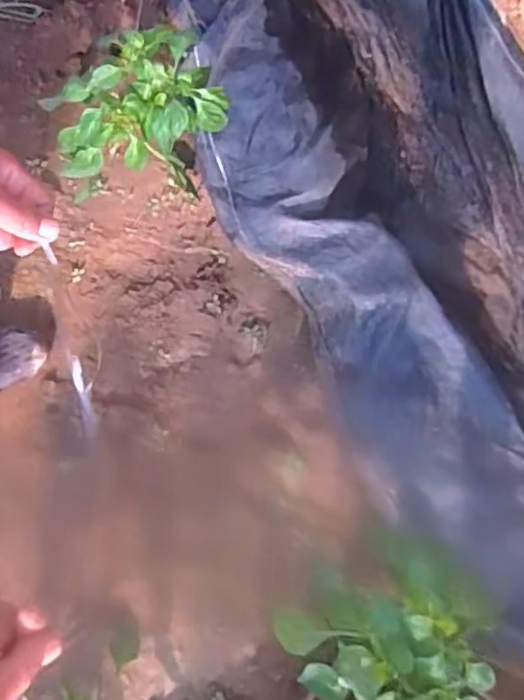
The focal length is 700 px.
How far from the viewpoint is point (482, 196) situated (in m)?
1.74

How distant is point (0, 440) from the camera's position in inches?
59.78

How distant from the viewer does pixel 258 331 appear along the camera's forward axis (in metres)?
1.67

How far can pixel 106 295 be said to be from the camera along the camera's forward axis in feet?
5.10

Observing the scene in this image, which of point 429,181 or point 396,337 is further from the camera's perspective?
point 429,181

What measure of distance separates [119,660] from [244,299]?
29.99 inches

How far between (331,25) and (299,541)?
1.26 meters

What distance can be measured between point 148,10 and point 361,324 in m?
0.87

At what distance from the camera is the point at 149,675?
1487mm

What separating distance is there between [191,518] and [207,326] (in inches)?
16.32

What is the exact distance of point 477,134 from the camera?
5.708 ft

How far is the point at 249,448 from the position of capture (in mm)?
1651

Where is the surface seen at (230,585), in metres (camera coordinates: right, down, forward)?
(-0.075, 0.463, 1.559)

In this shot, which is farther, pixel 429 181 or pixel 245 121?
pixel 429 181

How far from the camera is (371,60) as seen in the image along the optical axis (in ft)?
5.85

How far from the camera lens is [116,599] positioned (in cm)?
151.2

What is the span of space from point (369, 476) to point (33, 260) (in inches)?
33.67

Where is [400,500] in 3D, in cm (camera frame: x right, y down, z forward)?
(26.7, 28.6, 155.8)

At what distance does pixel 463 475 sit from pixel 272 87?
34.98 inches

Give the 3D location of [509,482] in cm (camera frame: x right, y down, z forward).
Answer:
(47.6, 24.2, 154.6)

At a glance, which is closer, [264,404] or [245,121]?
[245,121]
